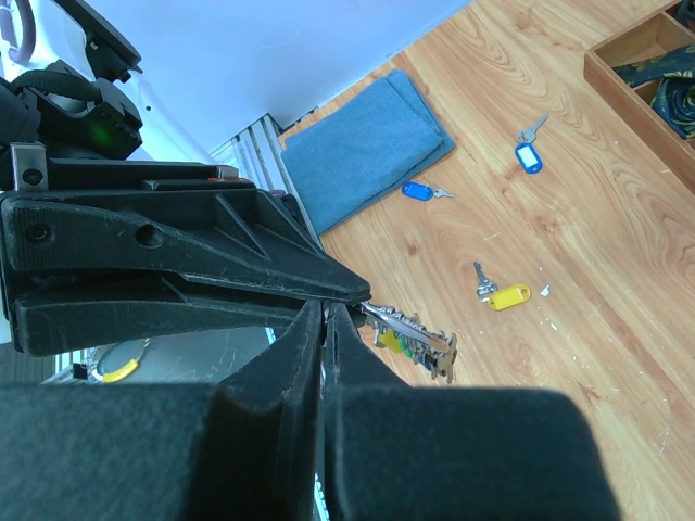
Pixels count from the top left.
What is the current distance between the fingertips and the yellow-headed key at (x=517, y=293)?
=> 405 millimetres.
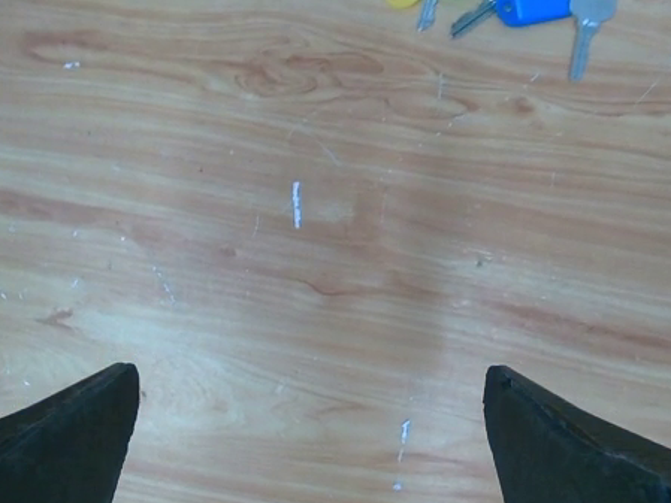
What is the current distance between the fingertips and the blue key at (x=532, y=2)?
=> 265 millimetres.
